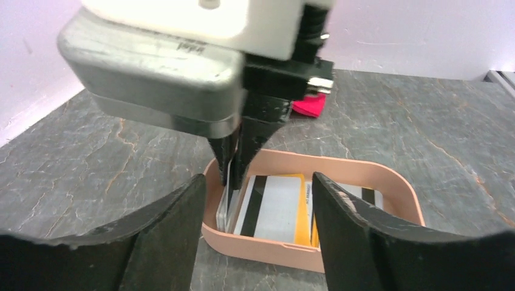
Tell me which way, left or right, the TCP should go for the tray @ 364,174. right
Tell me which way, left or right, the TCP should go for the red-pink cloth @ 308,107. right
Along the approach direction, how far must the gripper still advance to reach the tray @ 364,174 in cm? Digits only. 6.3
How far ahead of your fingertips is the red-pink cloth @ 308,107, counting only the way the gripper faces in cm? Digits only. 19.4
